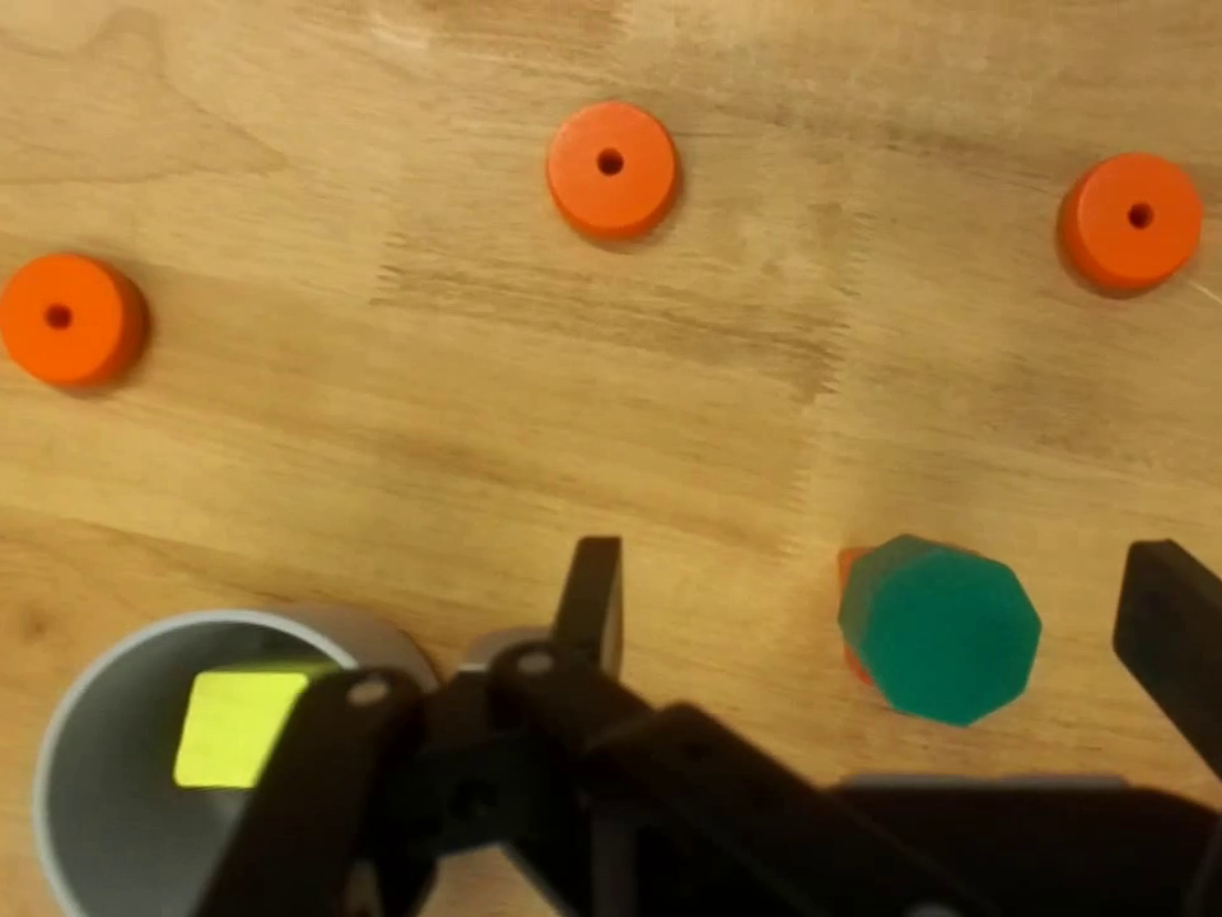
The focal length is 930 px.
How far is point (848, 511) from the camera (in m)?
0.269
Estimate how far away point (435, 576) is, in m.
0.268
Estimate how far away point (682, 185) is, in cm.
26.9
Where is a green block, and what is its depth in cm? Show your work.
Position in the image: (940, 634)
Endpoints: (912, 714), (956, 547)
Size in pixels = √((956 − 912)² + (714 − 547)²) = 173 px
True size ≈ 3.8 cm
Depth = focal length × true size / size in pixels = 930 × 3.8 / 173 = 20.4 cm
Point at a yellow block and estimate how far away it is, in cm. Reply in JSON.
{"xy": [239, 729], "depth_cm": 23.0}
